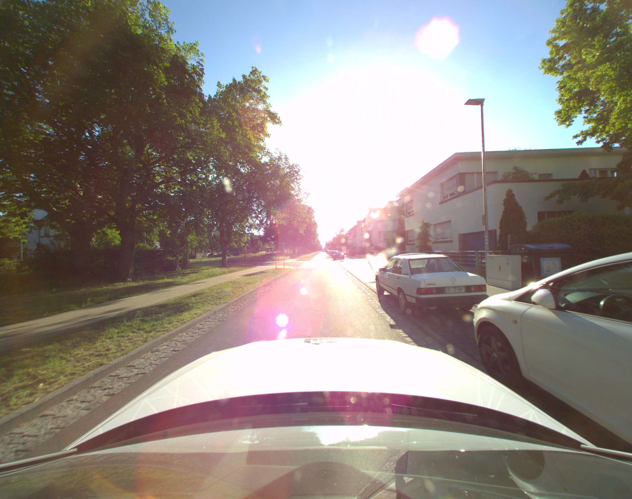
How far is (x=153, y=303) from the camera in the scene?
673cm

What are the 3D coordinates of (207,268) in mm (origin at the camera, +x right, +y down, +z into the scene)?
(-8515, 1534, 17860)

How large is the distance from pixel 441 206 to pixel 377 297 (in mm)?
14300

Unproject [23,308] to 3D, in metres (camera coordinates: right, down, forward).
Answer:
(-7.34, 1.48, 5.84)

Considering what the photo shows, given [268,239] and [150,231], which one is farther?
[268,239]

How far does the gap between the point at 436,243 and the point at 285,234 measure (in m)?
35.7

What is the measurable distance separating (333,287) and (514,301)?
761cm

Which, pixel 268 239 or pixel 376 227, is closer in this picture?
pixel 376 227

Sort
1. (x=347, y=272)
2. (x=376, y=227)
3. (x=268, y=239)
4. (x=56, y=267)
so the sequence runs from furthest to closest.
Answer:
(x=268, y=239) > (x=376, y=227) > (x=347, y=272) > (x=56, y=267)

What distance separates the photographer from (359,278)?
13.1m

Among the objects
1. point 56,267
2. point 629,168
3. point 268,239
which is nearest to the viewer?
point 56,267

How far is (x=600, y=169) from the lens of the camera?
16.3m

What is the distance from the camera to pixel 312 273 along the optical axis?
16.8m

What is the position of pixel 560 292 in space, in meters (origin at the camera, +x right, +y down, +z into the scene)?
(2.04, 0.37, 2.01)

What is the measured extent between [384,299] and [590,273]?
19.0ft

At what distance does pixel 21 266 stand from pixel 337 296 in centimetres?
1211

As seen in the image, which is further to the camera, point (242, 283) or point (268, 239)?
point (268, 239)

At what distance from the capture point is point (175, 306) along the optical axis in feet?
22.1

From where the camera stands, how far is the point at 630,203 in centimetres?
950

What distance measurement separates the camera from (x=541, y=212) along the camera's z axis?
42.8 feet

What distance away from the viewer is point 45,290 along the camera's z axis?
793cm

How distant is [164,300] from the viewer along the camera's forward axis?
7.21 m

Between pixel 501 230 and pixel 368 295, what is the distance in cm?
604
